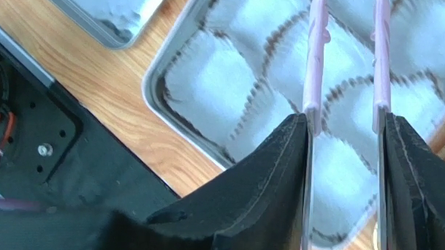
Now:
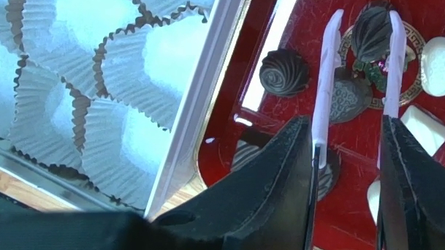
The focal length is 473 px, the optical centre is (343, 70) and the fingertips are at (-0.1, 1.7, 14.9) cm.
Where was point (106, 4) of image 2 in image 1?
[352, 55]
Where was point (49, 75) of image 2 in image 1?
[276, 101]
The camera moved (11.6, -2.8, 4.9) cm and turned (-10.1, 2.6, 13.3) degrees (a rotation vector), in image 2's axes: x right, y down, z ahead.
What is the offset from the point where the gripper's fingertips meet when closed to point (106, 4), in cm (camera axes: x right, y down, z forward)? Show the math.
Match in image 1: (352, 55)
Lens distortion: small
With the camera's turn undone = (352, 55) rotated by (10.1, -2.6, -13.3) degrees = (317, -28)
Parallax in x = 317 − 106 = 211 px
Pixels from centre = 317 − 343 = -26 px
Depth = (focal length × move right − pixels from centre × move ahead) / parallax = (473 × 11.6 − (-26) × 4.9) / 211 = (5486.8 − (-127.4)) / 211 = 5614.2 / 211 = 26.6 cm
Right of the camera = (x − centre x) × depth / focal length = (106 − 343) × 26.6 / 473 = -13.3 cm
Down from the camera = (y − centre y) × depth / focal length = (4 − 70) × 26.6 / 473 = -3.7 cm
From the fingertips = (right, down, depth) − fingertips = (-13.3, -3.7, 26.6) − (-0.1, 1.7, 14.9) = (-13.2, -5.4, 11.7) cm
Is that point where the fingertips would close? no
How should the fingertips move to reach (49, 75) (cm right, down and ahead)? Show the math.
Match in image 1: (276, 101)
Lens distortion: small
With the camera's turn undone = (276, 101) rotated by (10.1, -2.6, -13.3) degrees = (253, 35)
Parallax in x = 253 − 49 = 204 px
Pixels from centre = 253 − 343 = -90 px
Depth = (focal length × move right − pixels from centre × move ahead) / parallax = (473 × 11.6 − (-90) × 4.9) / 204 = (5486.8 − (-441)) / 204 = 5927.8 / 204 = 29.1 cm
Right of the camera ≈ -18.3 cm
Down from the camera ≈ 0.3 cm
From the fingertips = (right, down, depth) − fingertips = (-18.3, 0.3, 29.1) − (-0.1, 1.7, 14.9) = (-18.2, -1.4, 14.2) cm
Is that point where the fingertips would close? no
